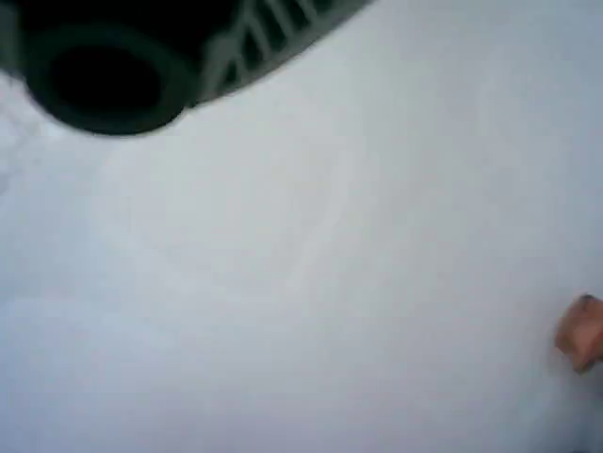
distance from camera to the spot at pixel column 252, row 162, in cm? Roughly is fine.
It's 23 cm away.
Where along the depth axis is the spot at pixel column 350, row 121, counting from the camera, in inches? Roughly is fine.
It's 9 in away.
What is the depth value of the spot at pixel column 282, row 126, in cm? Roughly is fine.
Depth: 23 cm.
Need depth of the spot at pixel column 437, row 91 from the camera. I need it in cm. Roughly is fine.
That's 22 cm.
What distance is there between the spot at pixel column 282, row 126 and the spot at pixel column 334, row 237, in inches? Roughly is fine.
They're about 3 in apart.
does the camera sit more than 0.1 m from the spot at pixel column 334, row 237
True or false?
true
